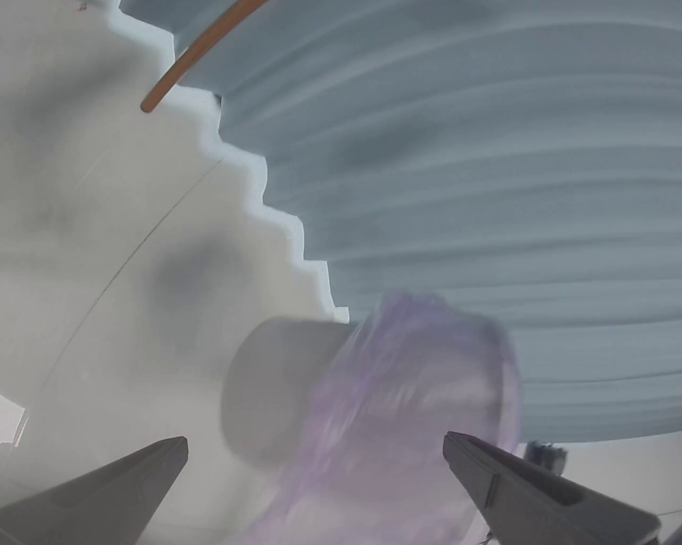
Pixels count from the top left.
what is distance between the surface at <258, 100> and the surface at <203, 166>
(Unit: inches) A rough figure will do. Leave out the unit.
7
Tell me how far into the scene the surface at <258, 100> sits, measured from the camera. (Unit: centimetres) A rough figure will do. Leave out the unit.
51
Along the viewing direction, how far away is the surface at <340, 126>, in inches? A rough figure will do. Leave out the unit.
23
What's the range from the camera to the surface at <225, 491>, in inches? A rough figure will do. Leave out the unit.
19
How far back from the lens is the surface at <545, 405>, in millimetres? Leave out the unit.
1099
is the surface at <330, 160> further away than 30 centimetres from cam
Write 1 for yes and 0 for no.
1
